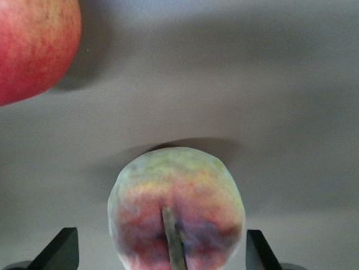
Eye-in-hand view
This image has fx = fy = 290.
Operator: Work out how far the peach seen at (176, 208) is from the camera's viewpoint.
Robot: 13.8 centimeters
Operator: How far across, left or right, is the peach seen at (176, 208) from the jaws?
Robot: right 0.7 centimeters
Operator: What's the gripper-frame vertical offset between the gripper's line and the peach seen at (176, 208)?
Robot: up 2.6 centimeters
